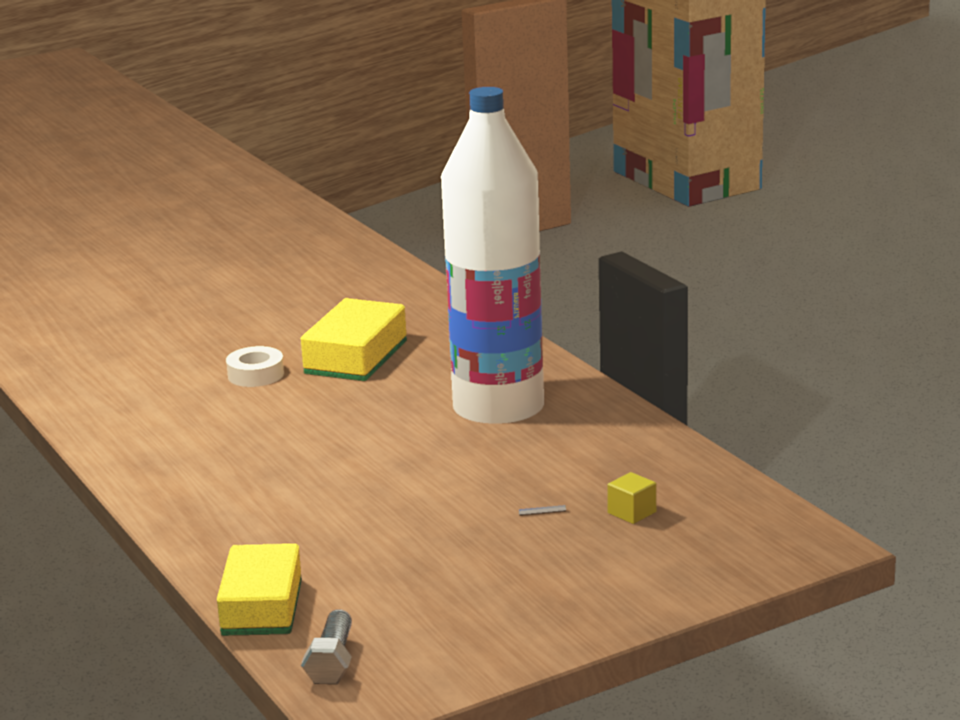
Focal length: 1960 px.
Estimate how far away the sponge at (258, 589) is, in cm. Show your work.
Actual size ≈ 6.4 cm
Edges: (219, 590), (299, 588)
Apparent size = √((299 - 219)² + (590 - 588)²) = 80 px
Depth = focal length × actual size / apparent size = 1960 × 6.4 / 80 = 156.8 cm
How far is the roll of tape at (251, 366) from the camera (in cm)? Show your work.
Actual size ≈ 5.5 cm
Edges: (227, 369), (282, 364)
Apparent size = √((282 - 227)² + (369 - 364)²) = 55 px
Depth = focal length × actual size / apparent size = 1960 × 5.5 / 55 = 196.0 cm
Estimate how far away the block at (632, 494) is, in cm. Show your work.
Actual size ≈ 4.4 cm
Edges: (632, 473), (632, 523)
Apparent size = 523 - 473 = 50 px
Depth = focal length × actual size / apparent size = 1960 × 4.4 / 50 = 172.5 cm
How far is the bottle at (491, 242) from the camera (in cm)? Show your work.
Actual size ≈ 31.6 cm
Edges: (487, 87), (497, 422)
Apparent size = √((497 - 487)² + (422 - 87)²) = 335 px
Depth = focal length × actual size / apparent size = 1960 × 31.6 / 335 = 184.9 cm
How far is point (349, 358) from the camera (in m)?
1.95
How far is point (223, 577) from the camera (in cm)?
154.6
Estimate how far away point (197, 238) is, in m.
2.35
